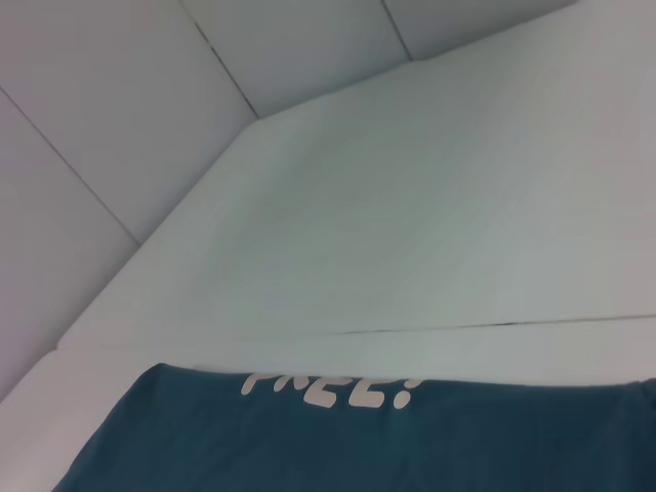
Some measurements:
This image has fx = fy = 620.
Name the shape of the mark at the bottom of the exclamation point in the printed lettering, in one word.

Round

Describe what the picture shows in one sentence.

A dark teal piece of cloth with pale printed lettering lies on a plain whitish surface, with pale panels separated by thin dark seams behind it.

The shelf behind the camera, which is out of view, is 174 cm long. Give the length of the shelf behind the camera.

174 cm

At what distance from the camera does the shirt seen at x=410, y=440 appear? A rough figure will do.

411 millimetres or so.

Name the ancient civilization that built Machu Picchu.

Machu Picchu was built by the Inca civilization.

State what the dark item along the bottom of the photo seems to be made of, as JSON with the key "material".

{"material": "fabric"}

